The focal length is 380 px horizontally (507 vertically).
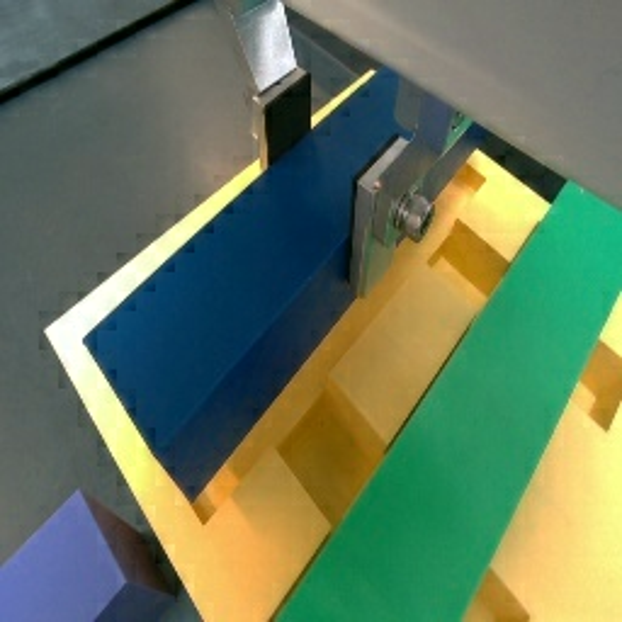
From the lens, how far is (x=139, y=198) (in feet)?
0.900

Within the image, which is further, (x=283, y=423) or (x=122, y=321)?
(x=283, y=423)

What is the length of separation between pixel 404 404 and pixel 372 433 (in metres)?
0.016

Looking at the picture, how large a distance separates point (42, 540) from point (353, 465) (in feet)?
0.392

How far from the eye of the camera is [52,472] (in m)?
0.193

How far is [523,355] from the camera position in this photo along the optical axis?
14.1 cm

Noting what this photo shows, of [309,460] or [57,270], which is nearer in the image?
[309,460]

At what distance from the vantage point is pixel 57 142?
0.968 ft

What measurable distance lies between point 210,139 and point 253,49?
0.641 ft

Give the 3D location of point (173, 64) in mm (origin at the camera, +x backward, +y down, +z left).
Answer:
(-344, -169, 119)

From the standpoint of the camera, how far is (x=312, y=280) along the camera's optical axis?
0.379ft

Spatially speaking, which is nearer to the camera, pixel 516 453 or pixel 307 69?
pixel 516 453

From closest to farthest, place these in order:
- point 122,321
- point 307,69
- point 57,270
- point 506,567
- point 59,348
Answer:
1. point 122,321
2. point 506,567
3. point 59,348
4. point 57,270
5. point 307,69

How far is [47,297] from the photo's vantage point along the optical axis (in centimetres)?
23.6

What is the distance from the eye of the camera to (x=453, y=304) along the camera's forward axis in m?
0.180

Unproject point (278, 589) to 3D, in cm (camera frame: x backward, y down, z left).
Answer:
(-12.9, 7.2, 0.9)

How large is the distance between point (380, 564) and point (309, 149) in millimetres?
108

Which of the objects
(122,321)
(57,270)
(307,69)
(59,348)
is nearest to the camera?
(122,321)

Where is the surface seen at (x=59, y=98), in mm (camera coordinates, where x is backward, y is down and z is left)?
(-318, -135, 207)

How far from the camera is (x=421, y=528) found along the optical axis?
115mm

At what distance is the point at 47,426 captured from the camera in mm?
203

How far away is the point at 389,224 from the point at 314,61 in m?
0.284

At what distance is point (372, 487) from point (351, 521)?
0.011m
